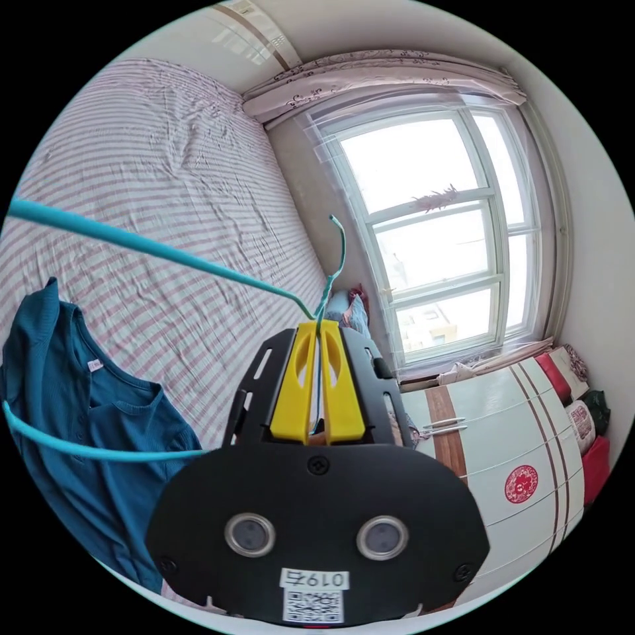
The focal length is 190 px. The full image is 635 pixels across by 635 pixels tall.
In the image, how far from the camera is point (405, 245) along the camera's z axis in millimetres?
1592

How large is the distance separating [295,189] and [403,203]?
3.134ft

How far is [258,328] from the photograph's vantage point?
28.19 inches

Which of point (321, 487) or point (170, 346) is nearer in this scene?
point (321, 487)

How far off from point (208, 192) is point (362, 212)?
4.297 feet

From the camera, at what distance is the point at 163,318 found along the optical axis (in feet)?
1.266

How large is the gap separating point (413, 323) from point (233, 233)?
2.078 m

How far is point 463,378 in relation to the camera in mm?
1744

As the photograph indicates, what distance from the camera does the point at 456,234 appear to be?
140.9cm

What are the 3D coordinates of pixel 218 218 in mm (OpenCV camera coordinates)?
(-382, -399, 604)

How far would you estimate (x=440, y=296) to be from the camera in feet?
5.872

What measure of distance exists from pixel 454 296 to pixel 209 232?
229.6cm

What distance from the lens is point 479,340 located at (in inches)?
74.78

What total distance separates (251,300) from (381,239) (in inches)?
55.96

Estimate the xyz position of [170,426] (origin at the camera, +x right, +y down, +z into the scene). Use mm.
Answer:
(-349, 256, 318)

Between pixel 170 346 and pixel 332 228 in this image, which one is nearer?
pixel 170 346

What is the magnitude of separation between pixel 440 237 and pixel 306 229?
129.4 cm

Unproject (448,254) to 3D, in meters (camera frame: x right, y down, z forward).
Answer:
(1.342, -0.664, 1.539)

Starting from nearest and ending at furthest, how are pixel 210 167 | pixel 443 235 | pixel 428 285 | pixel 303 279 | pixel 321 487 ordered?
pixel 321 487 < pixel 210 167 < pixel 303 279 < pixel 443 235 < pixel 428 285

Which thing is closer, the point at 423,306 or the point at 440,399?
the point at 440,399

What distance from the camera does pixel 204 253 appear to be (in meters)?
0.535

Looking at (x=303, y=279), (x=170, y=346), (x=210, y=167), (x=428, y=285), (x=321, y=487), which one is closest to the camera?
(x=321, y=487)

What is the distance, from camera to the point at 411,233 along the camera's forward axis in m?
1.517
